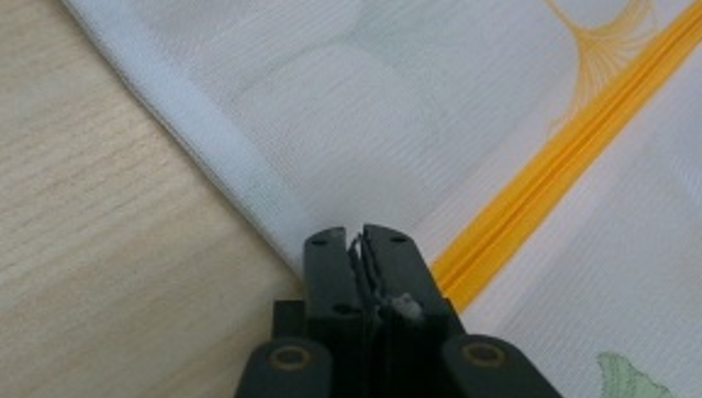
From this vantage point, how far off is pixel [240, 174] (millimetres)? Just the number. 110
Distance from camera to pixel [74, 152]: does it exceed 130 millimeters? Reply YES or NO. NO.
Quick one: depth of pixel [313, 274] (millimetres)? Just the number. 81
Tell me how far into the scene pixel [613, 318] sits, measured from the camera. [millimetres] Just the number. 139
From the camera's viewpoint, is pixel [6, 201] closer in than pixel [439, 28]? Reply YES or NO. YES.
